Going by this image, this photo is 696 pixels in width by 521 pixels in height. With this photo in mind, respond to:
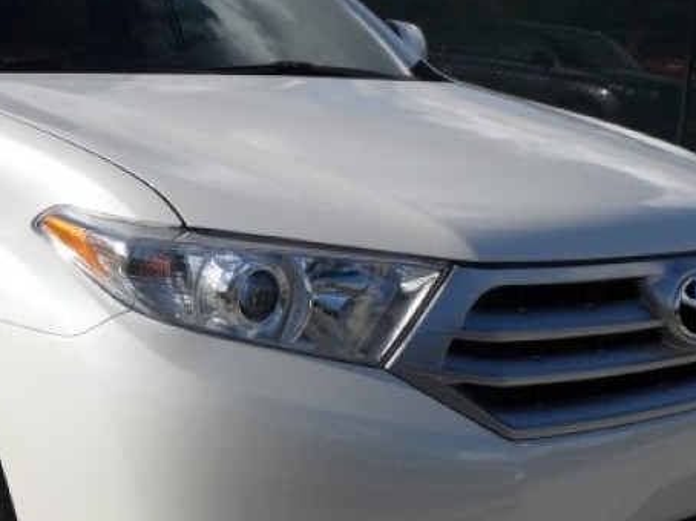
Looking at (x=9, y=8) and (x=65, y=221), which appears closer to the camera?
(x=65, y=221)

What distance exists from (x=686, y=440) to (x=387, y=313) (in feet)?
2.16

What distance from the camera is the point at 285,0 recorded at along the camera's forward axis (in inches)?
154

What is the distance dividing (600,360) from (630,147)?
884mm

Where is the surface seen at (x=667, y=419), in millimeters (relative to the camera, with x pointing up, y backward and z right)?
(-285, -2448, 565)

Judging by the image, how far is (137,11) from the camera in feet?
11.4

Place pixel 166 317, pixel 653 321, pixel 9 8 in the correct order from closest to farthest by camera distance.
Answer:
pixel 166 317, pixel 653 321, pixel 9 8

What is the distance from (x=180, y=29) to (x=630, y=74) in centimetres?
765

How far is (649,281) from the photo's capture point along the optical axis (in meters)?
2.49

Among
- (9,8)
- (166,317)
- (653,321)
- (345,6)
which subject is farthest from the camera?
(345,6)

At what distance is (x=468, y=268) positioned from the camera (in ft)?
7.33

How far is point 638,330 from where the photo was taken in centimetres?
246

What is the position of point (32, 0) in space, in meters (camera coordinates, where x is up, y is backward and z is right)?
(0.64, -3.27, -0.77)

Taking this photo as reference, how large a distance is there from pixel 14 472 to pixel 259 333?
485 millimetres

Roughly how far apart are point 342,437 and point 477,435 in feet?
0.77

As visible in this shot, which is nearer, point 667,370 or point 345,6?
point 667,370

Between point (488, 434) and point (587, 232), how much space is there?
0.46 metres

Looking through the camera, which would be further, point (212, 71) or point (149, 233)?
point (212, 71)

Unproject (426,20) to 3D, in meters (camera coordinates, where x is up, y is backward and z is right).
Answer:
(1.79, -10.33, 0.57)

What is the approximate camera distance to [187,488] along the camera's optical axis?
2.02 m

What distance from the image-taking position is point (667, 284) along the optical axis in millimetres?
2517

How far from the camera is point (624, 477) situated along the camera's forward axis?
7.70 feet

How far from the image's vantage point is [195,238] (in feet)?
7.03
